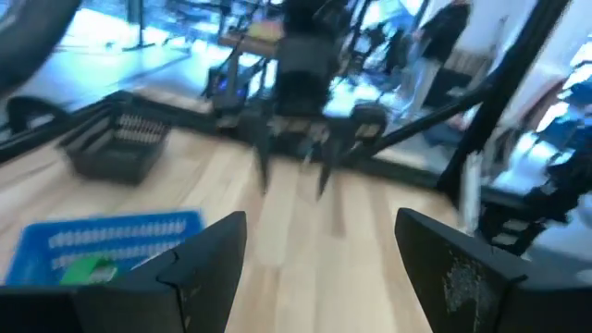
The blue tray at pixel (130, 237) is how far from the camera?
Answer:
30.9cm.
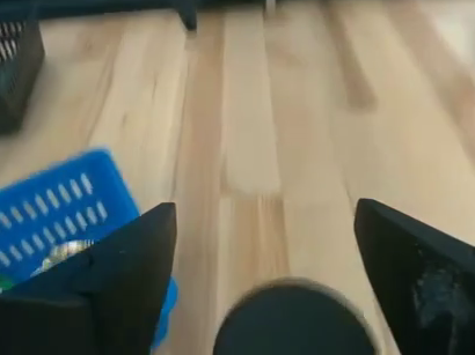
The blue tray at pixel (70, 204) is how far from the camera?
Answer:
23.0cm.
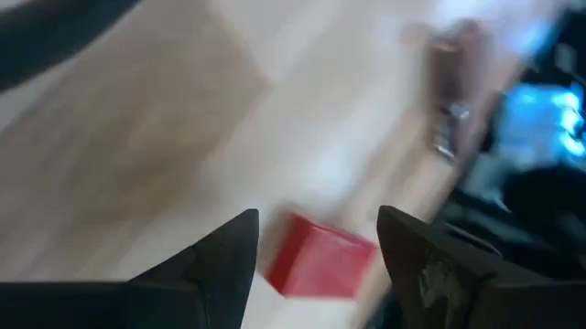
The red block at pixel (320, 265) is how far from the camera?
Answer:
13.9cm.
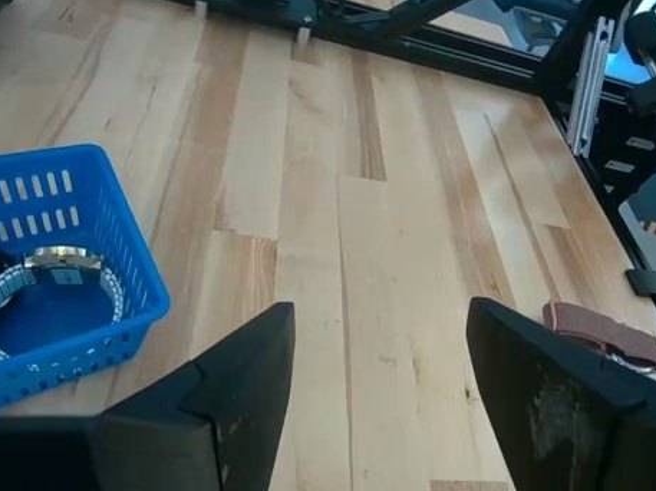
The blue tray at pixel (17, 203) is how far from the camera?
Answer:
23.9cm.
